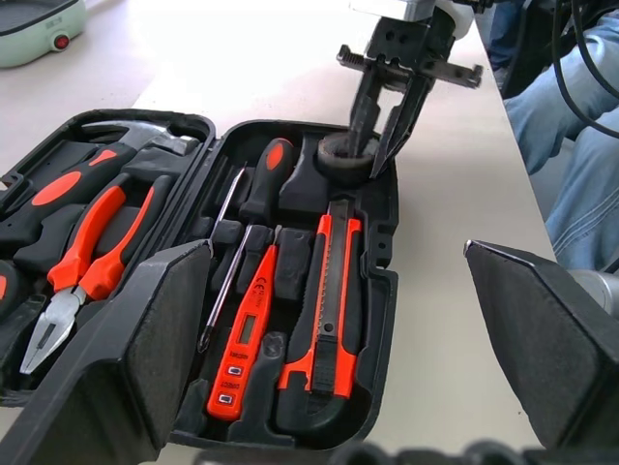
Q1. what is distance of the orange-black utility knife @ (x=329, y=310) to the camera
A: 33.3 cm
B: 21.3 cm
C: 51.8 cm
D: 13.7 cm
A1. B

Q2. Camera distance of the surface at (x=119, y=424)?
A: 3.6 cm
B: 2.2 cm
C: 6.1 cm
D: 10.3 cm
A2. C

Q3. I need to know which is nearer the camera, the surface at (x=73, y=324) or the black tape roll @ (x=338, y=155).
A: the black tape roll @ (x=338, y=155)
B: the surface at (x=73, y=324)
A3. B

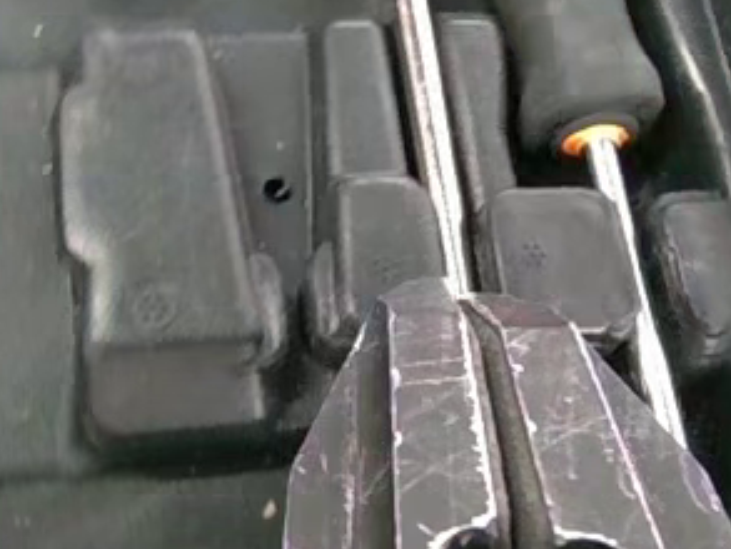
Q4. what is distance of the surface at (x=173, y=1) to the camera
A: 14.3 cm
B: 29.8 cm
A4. A

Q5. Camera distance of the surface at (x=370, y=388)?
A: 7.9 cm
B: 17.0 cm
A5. A

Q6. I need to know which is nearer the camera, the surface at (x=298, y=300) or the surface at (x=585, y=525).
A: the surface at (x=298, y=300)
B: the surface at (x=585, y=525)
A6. B

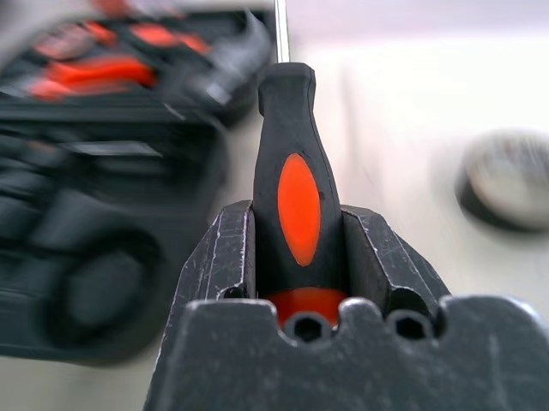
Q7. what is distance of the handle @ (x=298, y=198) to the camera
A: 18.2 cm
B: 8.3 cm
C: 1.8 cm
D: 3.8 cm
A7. B

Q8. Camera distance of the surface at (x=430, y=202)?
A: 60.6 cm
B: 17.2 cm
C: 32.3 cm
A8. B

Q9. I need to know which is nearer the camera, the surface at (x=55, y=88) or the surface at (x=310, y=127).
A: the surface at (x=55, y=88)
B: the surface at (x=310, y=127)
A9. B

